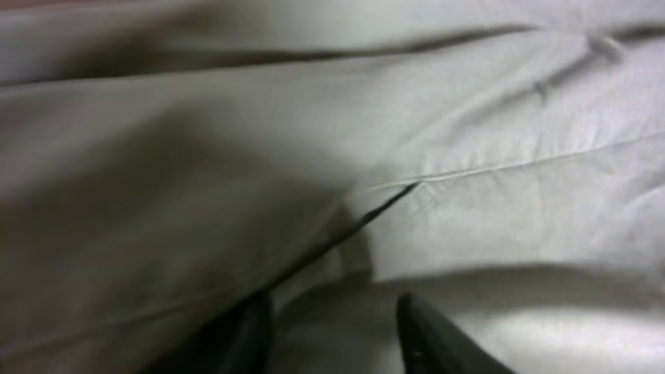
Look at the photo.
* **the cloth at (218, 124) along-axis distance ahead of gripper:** 5.4 cm
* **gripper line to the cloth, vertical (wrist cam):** up by 3.8 cm
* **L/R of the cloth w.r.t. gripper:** left
